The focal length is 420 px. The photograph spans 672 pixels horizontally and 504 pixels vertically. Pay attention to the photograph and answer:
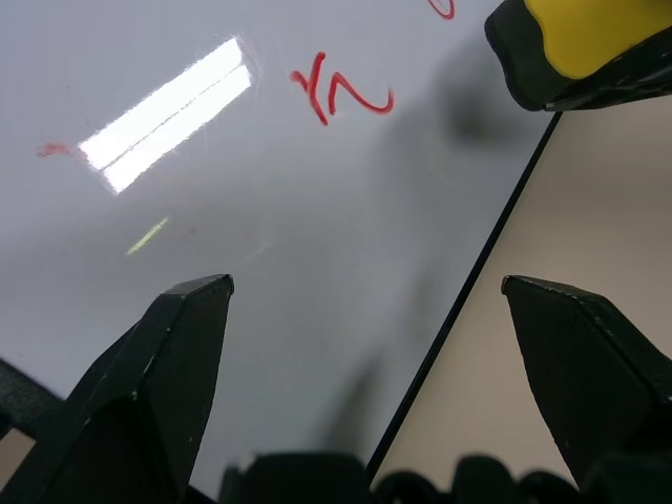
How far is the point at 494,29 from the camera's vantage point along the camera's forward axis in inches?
4.97

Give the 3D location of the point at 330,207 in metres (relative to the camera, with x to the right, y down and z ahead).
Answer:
(-0.002, -0.017, 0.155)

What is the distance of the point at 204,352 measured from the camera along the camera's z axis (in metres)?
0.081

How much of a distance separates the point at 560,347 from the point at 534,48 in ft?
0.276

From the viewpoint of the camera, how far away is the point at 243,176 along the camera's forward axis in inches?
5.47

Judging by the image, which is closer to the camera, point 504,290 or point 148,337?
point 148,337

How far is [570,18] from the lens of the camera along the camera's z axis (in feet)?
0.355

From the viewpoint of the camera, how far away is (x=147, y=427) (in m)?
0.061

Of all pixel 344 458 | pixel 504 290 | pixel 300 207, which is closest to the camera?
pixel 344 458

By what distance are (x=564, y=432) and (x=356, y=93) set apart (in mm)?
139

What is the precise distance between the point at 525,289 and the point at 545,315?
1.1cm

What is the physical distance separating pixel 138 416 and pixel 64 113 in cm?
9.6

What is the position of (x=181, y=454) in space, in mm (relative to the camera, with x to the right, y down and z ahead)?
(-26, 34, 69)

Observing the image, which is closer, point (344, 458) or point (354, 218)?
point (344, 458)

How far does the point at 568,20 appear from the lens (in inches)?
4.27

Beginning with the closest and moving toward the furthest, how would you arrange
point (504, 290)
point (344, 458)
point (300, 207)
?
point (344, 458), point (504, 290), point (300, 207)

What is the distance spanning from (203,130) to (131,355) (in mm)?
90

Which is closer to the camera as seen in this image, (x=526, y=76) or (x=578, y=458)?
(x=578, y=458)

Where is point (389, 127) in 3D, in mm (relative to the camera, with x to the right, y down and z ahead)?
(22, -54, 175)

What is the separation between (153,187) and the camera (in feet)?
0.408

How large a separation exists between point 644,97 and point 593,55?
2.5 centimetres

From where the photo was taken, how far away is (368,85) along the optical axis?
0.566 ft

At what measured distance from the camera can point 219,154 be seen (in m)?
0.136
